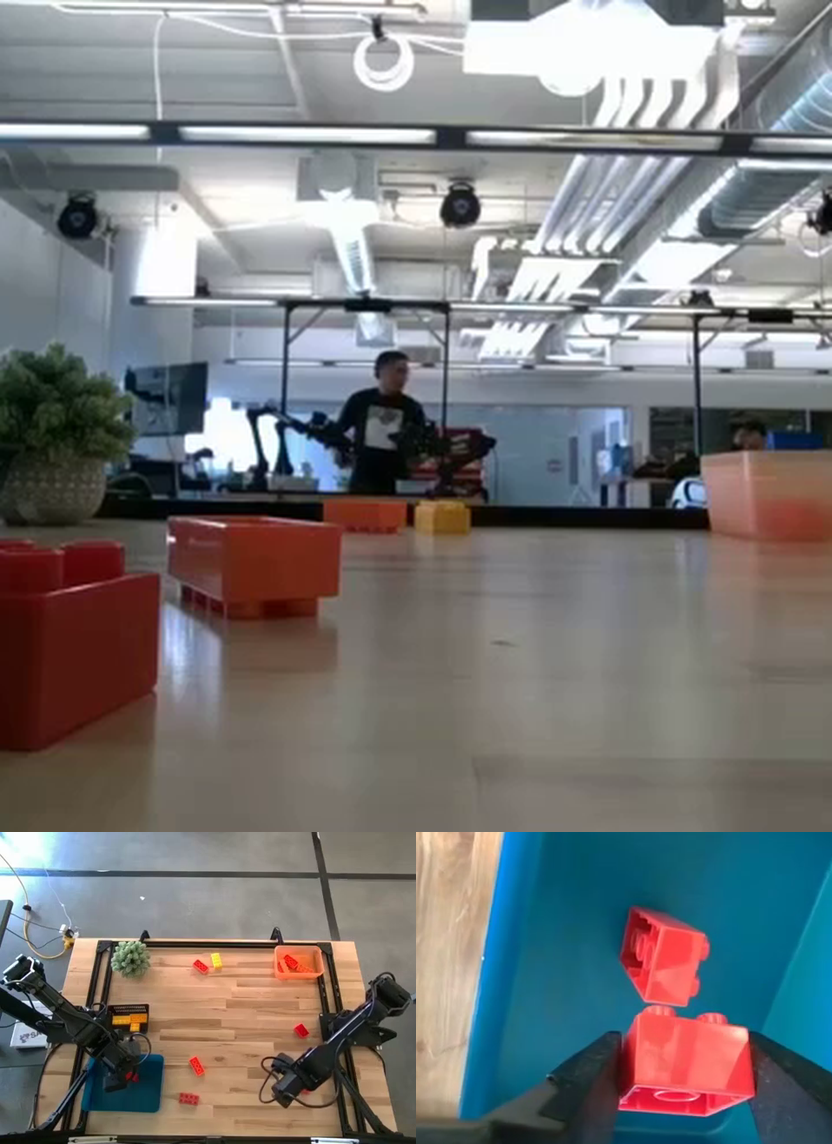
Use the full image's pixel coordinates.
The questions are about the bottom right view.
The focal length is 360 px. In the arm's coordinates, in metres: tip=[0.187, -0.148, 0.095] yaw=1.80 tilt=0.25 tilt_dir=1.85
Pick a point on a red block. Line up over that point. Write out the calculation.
Red block: at (684, 1067)
Spot straight below the gripper: (687, 1050)
Offset right in the picture ≈ -0.006 m
Offset up in the picture ≈ 0.005 m (measured parallel to the ground, though from here the point appears below the landing spot)
Picture right, in the arm's axes = (cos(yaw), sin(yaw)) = (cos(1.80), sin(1.80)) = (-0.227, 0.974)
Picture up, in the arm's axes = (-sin(yaw), cos(yaw)) = (-0.974, -0.227)
Move = offset right × picture right + offset up × picture up = -0.006 × (-0.227, 0.974) + 0.005 × (-0.974, -0.227) = (-0.004, -0.007) m
New position = tip + move = (0.187, -0.148) + (-0.004, -0.007) = (0.183, -0.155) m
Length of the move = √((-0.004)² + (-0.007)²) = 0.008 m
Lined up before the move (within 0.02 m)? 0.008 < 0.02, so yes
